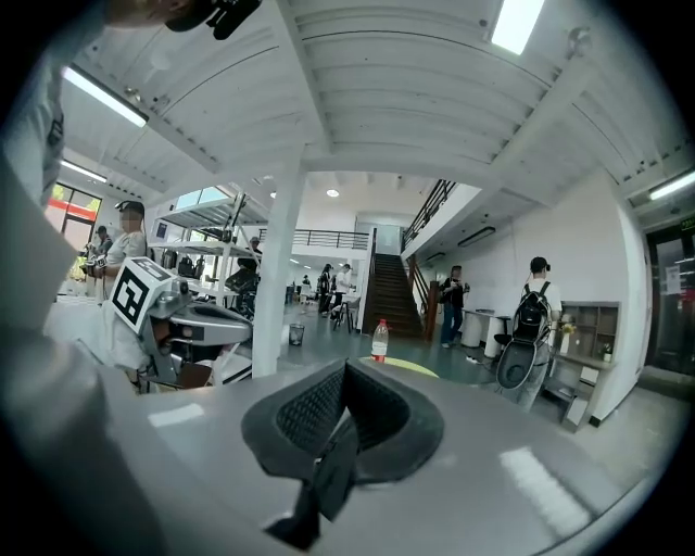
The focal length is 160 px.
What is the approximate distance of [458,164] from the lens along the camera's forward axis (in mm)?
1433

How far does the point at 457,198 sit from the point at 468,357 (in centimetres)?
262.8

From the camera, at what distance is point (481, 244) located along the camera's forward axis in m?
3.227

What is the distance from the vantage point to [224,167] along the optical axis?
1.927 metres

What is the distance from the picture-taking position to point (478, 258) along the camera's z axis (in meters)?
3.361

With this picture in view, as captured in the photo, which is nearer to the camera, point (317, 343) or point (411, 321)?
point (317, 343)

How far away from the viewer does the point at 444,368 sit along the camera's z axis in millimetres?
1862

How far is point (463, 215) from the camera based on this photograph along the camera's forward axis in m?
2.332

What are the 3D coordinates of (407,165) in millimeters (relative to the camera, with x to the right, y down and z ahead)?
(662, -1253, 1564)

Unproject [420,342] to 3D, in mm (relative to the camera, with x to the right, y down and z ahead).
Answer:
(1478, 1328, 3064)

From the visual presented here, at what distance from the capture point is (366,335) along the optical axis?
3257 mm

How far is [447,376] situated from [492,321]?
1.436m

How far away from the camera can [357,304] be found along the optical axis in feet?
11.503

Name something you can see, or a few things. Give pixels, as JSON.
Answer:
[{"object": "black strap", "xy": [327, 479]}]

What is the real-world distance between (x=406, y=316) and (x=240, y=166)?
4424 millimetres

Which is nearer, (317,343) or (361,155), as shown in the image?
(361,155)

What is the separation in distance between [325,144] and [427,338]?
12.528ft

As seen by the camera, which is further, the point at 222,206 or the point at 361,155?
the point at 361,155
